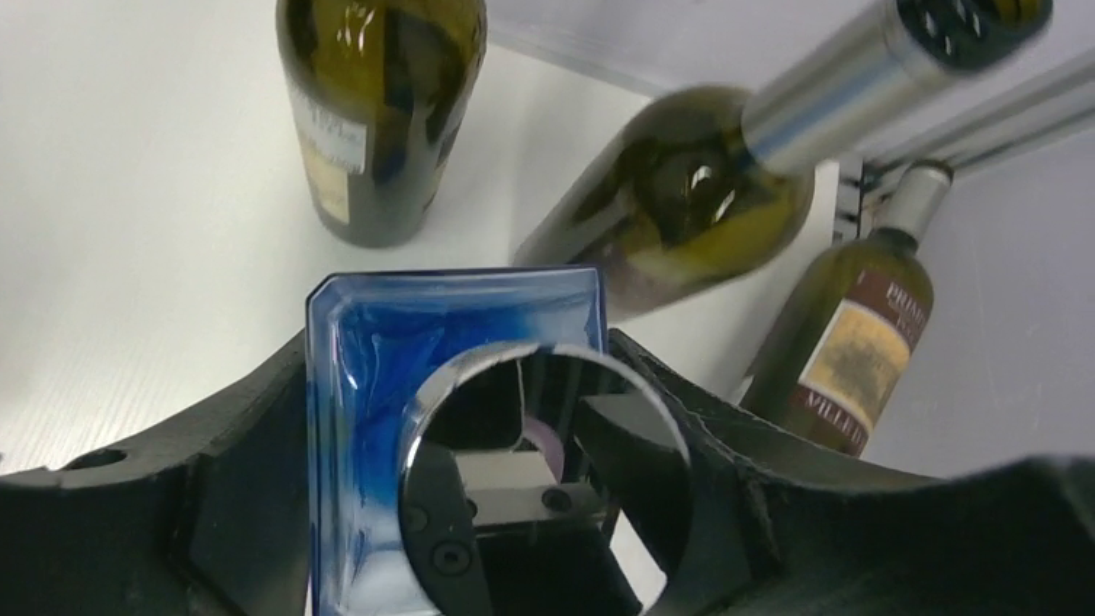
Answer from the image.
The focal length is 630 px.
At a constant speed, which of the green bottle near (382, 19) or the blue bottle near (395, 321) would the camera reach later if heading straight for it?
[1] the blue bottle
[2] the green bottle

2

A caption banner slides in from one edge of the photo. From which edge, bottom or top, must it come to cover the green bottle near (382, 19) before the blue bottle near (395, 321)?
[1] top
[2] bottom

1

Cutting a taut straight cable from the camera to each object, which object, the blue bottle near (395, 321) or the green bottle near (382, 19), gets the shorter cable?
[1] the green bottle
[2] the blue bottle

2

